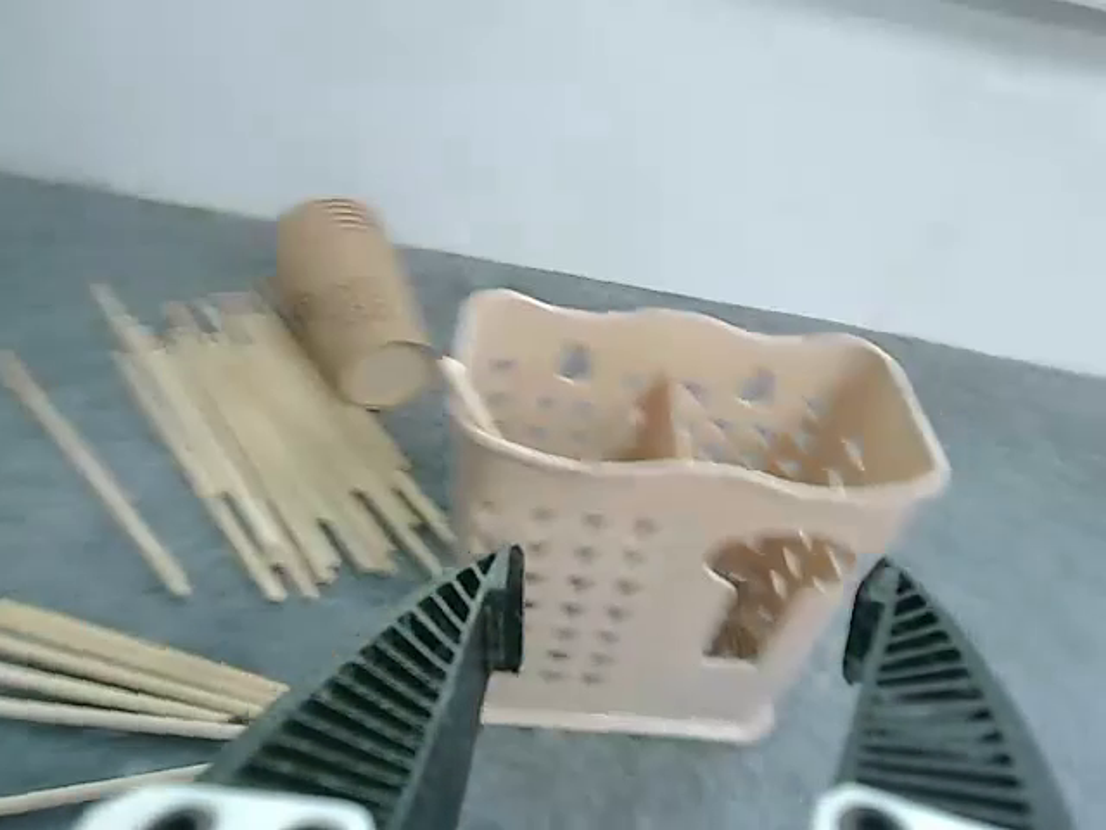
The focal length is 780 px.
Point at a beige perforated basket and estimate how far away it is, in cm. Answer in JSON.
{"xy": [692, 502], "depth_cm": 22.9}
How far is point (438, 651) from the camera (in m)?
0.100
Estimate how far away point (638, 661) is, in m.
0.291
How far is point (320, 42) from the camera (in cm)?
49.0
